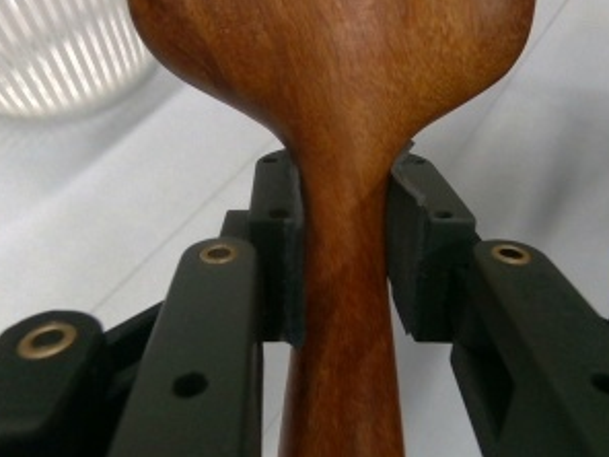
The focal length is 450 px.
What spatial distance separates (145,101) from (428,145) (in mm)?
170

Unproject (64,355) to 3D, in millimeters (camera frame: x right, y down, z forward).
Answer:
(-33, 17, 60)

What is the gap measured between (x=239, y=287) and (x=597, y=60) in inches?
14.55

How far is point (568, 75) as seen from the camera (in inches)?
12.43

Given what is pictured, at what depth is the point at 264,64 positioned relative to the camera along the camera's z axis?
100 millimetres

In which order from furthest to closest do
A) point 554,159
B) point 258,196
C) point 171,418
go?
point 554,159 → point 258,196 → point 171,418

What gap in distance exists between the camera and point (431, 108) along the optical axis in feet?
0.352

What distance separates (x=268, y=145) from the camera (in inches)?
10.03

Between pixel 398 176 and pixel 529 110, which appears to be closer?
pixel 398 176

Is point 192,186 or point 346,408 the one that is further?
point 192,186

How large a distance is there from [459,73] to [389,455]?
87mm

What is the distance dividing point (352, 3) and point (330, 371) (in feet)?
0.259

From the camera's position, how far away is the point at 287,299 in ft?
0.292

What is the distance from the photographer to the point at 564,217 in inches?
9.86

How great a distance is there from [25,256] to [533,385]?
0.723 feet

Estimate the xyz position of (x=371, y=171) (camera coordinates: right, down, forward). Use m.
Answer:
(0.015, -0.013, 0.103)

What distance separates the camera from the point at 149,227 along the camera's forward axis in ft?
0.728

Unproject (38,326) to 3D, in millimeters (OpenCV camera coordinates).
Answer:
(-40, 15, 66)

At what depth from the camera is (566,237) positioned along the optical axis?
0.243 meters

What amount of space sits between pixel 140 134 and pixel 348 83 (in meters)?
0.181

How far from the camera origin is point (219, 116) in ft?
0.860

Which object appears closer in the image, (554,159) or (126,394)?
(126,394)

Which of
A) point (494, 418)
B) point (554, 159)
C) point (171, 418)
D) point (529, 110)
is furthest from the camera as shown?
point (529, 110)
